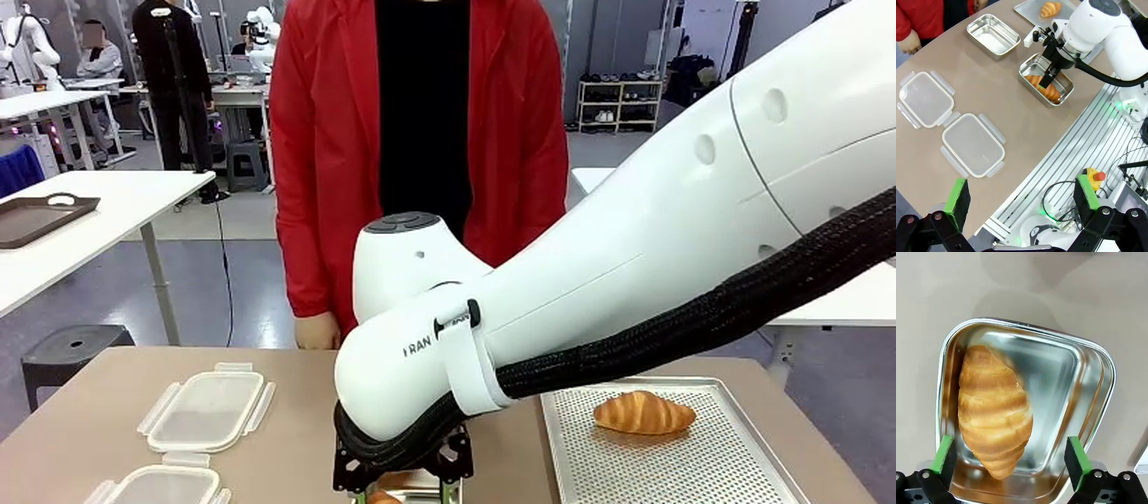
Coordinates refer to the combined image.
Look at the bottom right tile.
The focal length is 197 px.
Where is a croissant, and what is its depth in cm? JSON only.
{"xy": [995, 416], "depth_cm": 15.9}
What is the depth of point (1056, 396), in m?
0.194
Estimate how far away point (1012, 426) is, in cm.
16.4
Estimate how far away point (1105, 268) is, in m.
0.151
